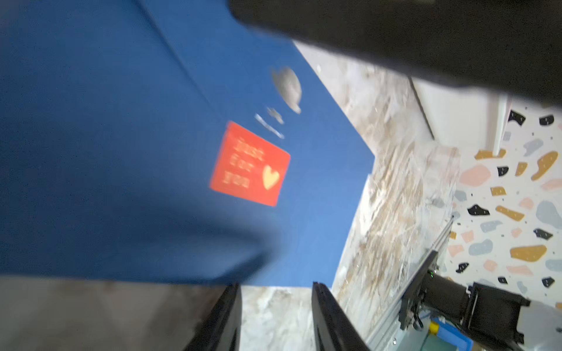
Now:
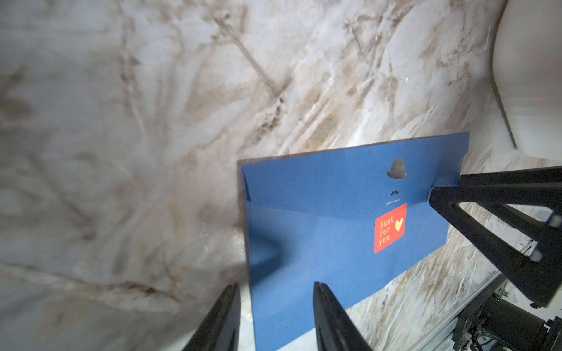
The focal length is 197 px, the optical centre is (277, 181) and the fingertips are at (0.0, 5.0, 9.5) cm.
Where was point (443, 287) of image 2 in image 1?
[385, 278]
